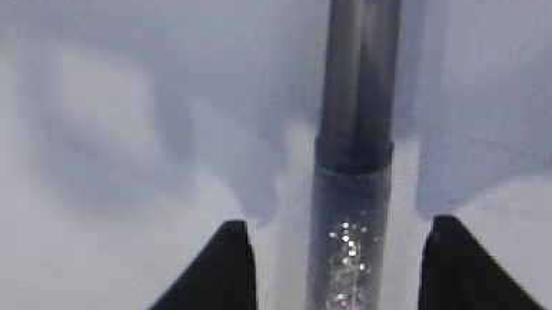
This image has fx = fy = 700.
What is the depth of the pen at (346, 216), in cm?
13.2
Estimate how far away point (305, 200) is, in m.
0.138
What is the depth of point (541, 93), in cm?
12.6
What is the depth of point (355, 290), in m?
0.132
